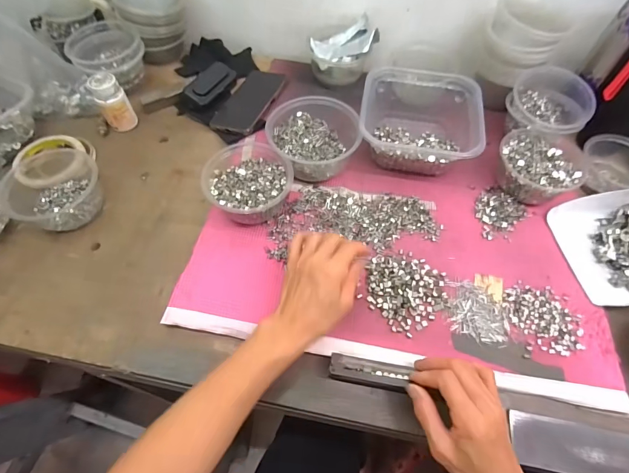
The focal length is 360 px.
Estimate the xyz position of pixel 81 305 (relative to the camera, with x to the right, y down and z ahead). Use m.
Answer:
(-0.281, 0.083, 0.445)

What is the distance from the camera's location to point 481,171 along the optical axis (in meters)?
0.54

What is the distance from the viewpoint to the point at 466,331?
423 mm

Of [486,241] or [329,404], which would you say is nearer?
[329,404]

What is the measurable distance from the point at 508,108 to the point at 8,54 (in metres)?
0.79

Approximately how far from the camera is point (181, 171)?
566mm

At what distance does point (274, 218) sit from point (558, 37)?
491 mm

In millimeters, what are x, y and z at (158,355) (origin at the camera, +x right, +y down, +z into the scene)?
(-177, 135, 419)

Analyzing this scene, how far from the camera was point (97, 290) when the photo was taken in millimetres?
458

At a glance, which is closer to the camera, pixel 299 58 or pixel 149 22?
pixel 149 22

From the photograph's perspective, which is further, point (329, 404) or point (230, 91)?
point (230, 91)

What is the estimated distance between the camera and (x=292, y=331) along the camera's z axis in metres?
0.36

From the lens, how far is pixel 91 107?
61.3cm

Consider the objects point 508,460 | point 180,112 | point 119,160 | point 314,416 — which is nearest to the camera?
point 508,460

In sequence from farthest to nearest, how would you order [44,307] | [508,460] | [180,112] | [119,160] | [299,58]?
[299,58]
[180,112]
[119,160]
[44,307]
[508,460]

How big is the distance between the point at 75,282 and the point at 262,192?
26.2 centimetres

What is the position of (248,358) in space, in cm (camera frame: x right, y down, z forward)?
(-6.3, 11.6, 35.0)

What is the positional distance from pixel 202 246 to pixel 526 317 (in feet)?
1.36

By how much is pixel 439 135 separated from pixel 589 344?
35.4cm

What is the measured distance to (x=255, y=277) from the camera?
1.505 ft

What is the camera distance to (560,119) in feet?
1.86

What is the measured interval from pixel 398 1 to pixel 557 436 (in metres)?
0.67

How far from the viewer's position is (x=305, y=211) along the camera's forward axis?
507 mm
